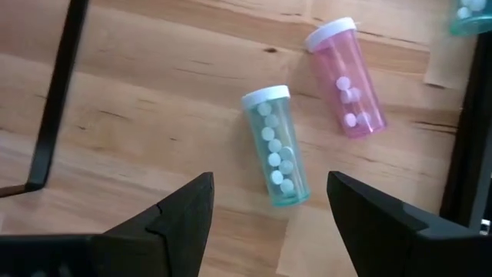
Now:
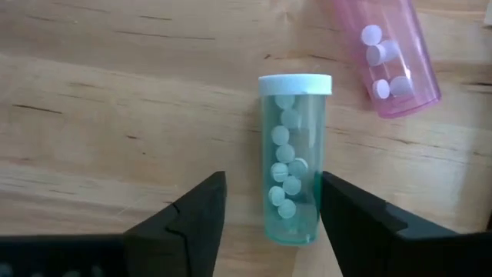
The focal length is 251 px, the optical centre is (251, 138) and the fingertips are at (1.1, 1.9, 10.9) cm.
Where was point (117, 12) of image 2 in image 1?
[177, 57]
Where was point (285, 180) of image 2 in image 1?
[280, 164]
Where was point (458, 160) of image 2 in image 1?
[411, 178]
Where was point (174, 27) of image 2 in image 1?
[213, 69]
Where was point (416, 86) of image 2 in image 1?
[369, 118]
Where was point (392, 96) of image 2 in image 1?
[358, 125]
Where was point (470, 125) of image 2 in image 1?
[417, 152]
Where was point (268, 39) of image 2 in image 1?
[274, 81]
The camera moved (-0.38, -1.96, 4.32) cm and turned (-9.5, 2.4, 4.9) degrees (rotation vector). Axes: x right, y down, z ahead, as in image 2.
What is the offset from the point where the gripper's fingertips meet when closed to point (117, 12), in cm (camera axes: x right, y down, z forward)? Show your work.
In image 1: (177, 57)
Lens distortion: small
With the camera's turn undone = (177, 57) rotated by (9.5, -2.4, -4.9) degrees = (151, 14)
Parallax in x = 151 - 117 = 34 px
Pixels from centre = 151 - 251 = -100 px
Depth = (focal length * move right - pixels from centre * move ahead) / parallax = (251 * (-0.38) - (-100) * 4.32) / 34 = (-95.38 - (-432)) / 34 = 336.62 / 34 = 9.9 cm
Right of the camera = (x - centre x) * depth / focal length = (117 - 251) * 9.9 / 251 = -5.3 cm
Down from the camera = (y - centre y) * depth / focal length = (12 - 138) * 9.9 / 251 = -5.0 cm
From the fingertips = (right, down, depth) - fingertips = (-5.3, -5.0, 9.9) - (1.1, 1.9, 10.9) = (-6.4, -6.9, -1.0) cm
Is that point where the fingertips would close? no
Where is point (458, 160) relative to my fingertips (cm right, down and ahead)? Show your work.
In image 1: (411, 178)
Lens distortion: small
With the camera's turn undone = (411, 178) rotated by (9.5, -2.4, -4.9) degrees = (396, 123)
Parallax in x = 396 - 458 = -62 px
Pixels from centre = 396 - 251 = 145 px
Depth = (focal length * move right - pixels from centre * move ahead) / parallax = (251 * (-0.38) - 145 * 4.32) / (-62) = (-95.38 - 626.4) / (-62) = -721.78 / (-62) = 11.6 cm
Right of the camera = (x - centre x) * depth / focal length = (458 - 251) * 11.6 / 251 = 9.6 cm
Down from the camera = (y - centre y) * depth / focal length = (160 - 138) * 11.6 / 251 = 1.0 cm
From the fingertips = (right, down, depth) - fingertips = (9.6, 1.0, 11.6) - (1.1, 1.9, 10.9) = (8.5, -0.9, 0.7) cm
Is that point where the fingertips would close? no
